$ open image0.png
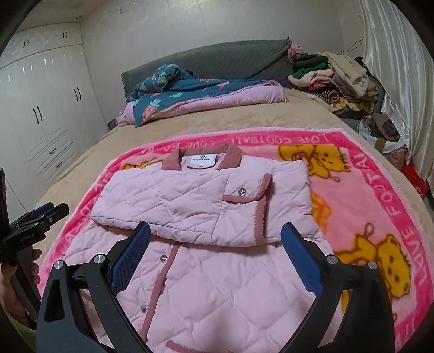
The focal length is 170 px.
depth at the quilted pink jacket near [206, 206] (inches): 11
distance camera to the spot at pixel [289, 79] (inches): 59
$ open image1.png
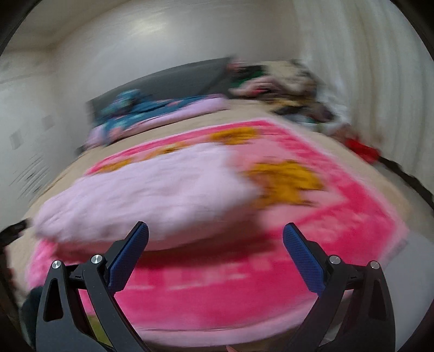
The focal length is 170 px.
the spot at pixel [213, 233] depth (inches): 10
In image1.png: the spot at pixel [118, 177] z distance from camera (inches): 13
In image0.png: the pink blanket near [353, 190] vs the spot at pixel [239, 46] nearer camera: pink blanket near [353, 190]
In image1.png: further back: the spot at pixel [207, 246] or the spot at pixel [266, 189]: spot at pixel [266, 189]
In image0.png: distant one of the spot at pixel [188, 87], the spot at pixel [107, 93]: spot at pixel [107, 93]
